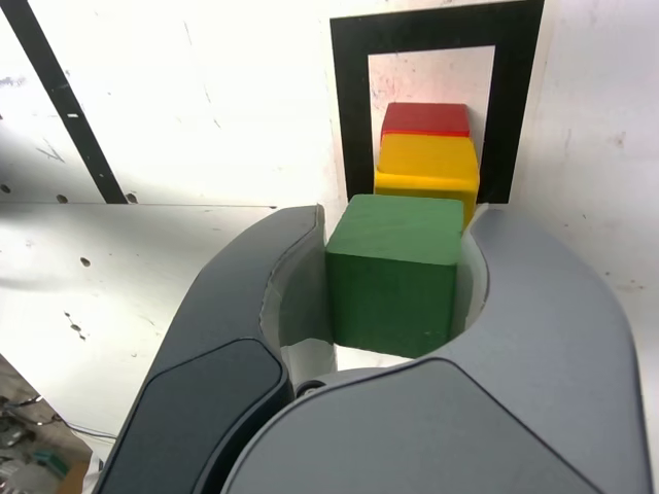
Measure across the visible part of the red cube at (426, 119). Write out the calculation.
Real size ~ 4.1 cm
Opposite edges: (383, 120), (468, 119)
Size in the image = sqrt((468 - 383)**2 + (120 - 119)**2) = 85 px
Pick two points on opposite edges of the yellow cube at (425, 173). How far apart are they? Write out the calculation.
Real size ~ 3.9 cm
Opposite edges: (378, 165), (478, 183)
Size in the image = sqrt((478 - 378)**2 + (183 - 165)**2) = 102 px
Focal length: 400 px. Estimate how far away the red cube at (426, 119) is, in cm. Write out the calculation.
Depth = focal length * real size / size in the image = 400 * 4.1 / 85 = 19.3 cm
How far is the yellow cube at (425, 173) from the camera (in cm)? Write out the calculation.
Depth = focal length * real size / size in the image = 400 * 3.9 / 102 = 15.3 cm
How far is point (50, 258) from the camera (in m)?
0.365
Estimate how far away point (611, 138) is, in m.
0.204
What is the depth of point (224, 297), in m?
0.085
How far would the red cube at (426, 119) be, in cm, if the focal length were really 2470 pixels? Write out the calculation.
Depth = focal length * real size / size in the image = 2470 * 4.1 / 85 = 119.1 cm
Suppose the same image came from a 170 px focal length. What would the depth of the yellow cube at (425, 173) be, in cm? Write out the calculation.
Depth = focal length * real size / size in the image = 170 * 3.9 / 102 = 6.5 cm
